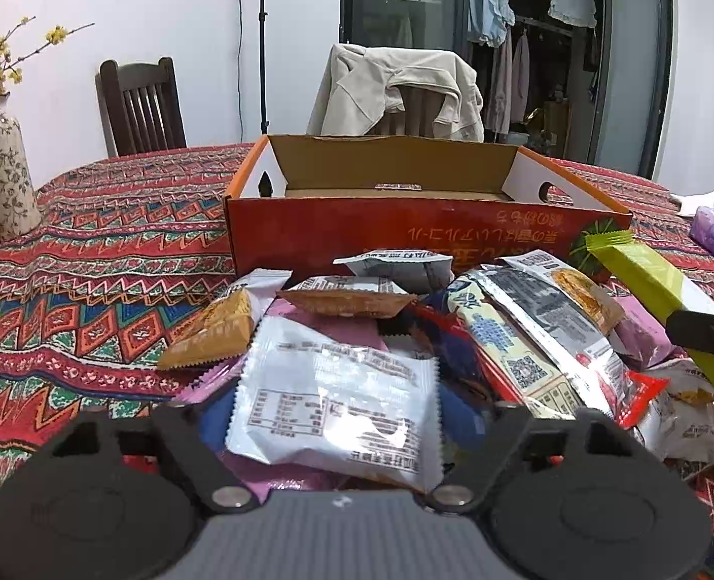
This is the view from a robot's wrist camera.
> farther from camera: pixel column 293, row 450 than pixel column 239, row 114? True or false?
false
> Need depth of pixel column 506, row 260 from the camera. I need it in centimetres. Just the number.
21.9
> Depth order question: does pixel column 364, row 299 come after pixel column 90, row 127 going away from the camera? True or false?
false
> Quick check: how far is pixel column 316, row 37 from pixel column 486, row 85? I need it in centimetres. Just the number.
196.5
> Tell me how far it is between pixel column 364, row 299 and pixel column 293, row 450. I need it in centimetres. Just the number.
8.1
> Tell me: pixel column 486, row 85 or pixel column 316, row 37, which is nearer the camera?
pixel column 316, row 37
